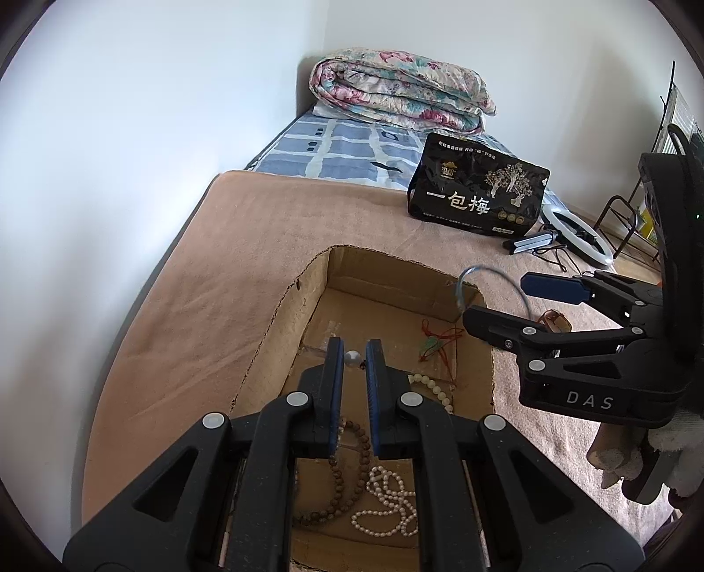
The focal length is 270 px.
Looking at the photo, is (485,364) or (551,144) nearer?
(485,364)

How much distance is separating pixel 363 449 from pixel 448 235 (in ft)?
1.139

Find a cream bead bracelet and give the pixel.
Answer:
[434, 387]

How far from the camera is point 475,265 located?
37.9 centimetres

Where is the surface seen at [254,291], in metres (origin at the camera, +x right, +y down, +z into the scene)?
(-0.110, 0.016, 0.292)

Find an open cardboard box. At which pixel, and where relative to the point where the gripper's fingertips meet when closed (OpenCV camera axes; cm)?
(281, 317), offset (-5.6, -0.3, 8.0)

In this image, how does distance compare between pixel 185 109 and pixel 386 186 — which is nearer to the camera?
pixel 185 109

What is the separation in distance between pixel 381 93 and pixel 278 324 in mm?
986

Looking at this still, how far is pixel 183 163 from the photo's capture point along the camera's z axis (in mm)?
322

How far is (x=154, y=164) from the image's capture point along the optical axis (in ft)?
0.845

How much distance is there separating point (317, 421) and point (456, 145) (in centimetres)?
40.6

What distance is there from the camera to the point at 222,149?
0.436 meters

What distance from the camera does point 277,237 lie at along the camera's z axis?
360 mm

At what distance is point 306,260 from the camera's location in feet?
1.105

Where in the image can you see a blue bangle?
(468, 274)

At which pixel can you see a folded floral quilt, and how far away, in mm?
(396, 88), 836 mm

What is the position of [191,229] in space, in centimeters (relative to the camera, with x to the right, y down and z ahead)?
(-23.7, -7.1, 34.5)

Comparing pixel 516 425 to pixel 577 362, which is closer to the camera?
pixel 577 362

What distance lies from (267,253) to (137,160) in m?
0.213

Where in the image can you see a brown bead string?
(347, 484)

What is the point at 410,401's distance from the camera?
7.7 cm

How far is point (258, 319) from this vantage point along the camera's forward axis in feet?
0.875

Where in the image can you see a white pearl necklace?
(387,497)
